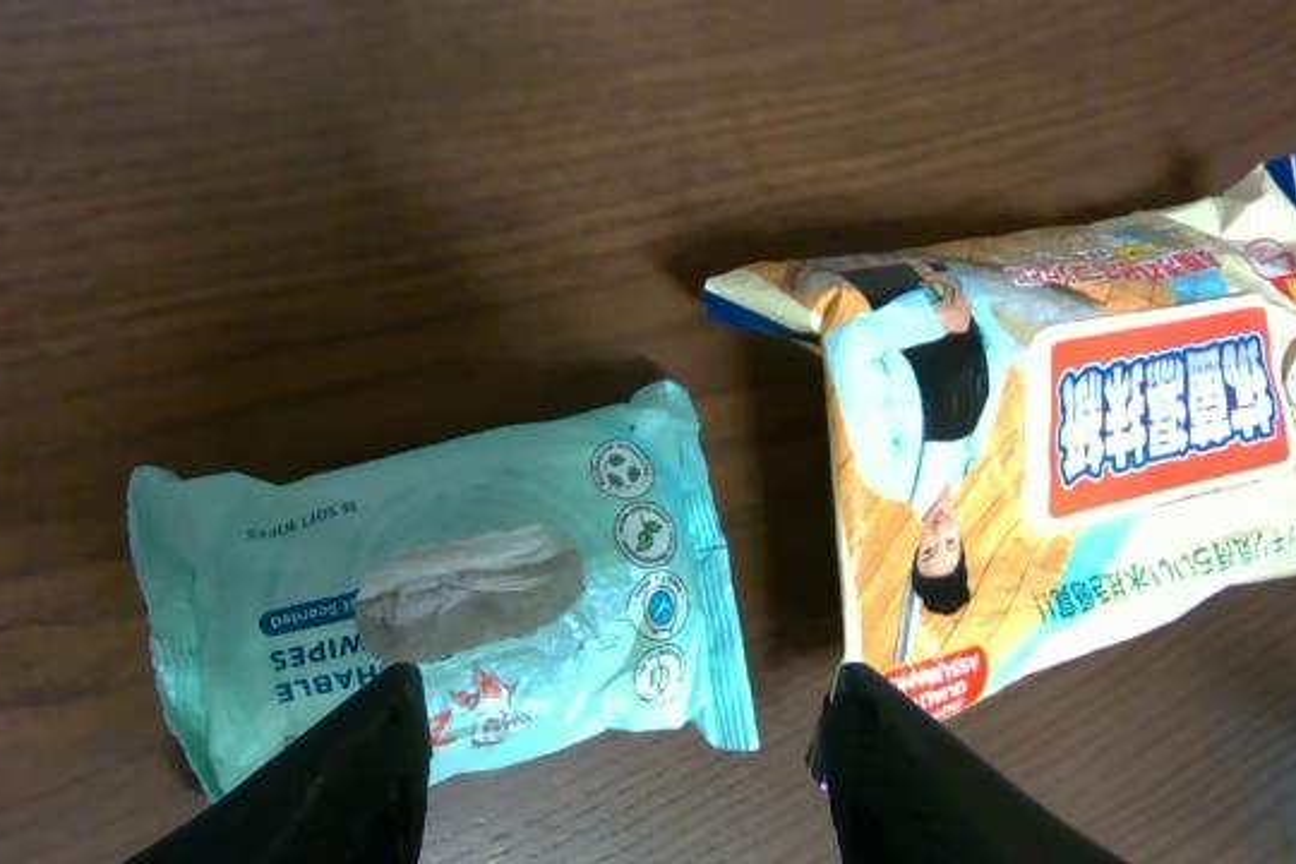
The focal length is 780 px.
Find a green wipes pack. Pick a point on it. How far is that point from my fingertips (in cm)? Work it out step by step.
Where the fingertips would meet: pixel (612, 709), depth ≈ 9.5 cm
Green wipes pack: pixel (505, 555), depth ≈ 15.3 cm
Forward = object depth − fingertip depth = 15.3 − 9.5 = 5.8 cm
Right of the fingertips ≈ -2.2 cm
Down from the fingertips ≈ -1.0 cm
Distance = √(forward² + right² + down²) = √(5.8² + (-2.2)² + (-1.0)²) = 6.3 cm
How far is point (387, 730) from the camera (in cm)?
8.4
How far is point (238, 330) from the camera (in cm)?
17.9
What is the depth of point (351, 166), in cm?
19.3
